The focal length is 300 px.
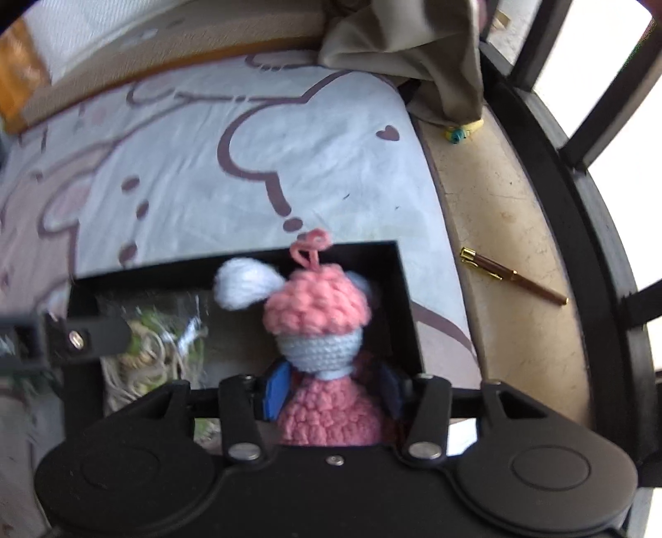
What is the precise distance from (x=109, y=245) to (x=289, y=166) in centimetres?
16.7

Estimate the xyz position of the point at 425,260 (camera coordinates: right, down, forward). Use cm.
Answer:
(7.0, -2.0, 22.4)

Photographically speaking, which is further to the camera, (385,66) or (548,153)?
(385,66)

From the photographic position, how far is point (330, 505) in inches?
1.66

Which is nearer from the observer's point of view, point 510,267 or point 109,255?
point 109,255

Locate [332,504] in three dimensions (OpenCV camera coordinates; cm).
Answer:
(0.0, 3.7, 4.2)

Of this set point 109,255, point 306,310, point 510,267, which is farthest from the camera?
point 510,267

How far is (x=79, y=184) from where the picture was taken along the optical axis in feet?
0.753

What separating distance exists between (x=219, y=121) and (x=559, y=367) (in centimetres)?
42.1

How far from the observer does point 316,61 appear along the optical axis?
0.305 m

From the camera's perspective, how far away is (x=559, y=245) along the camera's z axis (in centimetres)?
21.2

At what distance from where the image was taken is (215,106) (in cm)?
26.8

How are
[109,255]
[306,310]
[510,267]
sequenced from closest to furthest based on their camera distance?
[306,310]
[109,255]
[510,267]

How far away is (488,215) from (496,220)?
0.012 m

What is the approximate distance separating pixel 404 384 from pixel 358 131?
24.5 cm

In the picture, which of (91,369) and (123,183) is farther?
(123,183)

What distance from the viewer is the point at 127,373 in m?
0.148

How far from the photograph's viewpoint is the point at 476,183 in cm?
31.1

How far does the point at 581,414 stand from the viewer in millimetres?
216

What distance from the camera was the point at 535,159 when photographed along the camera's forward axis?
8.85 inches

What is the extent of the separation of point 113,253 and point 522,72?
1.404 ft

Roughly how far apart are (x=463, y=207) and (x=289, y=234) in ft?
0.644

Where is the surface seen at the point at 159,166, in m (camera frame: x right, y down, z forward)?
(-0.161, -0.112, 0.235)
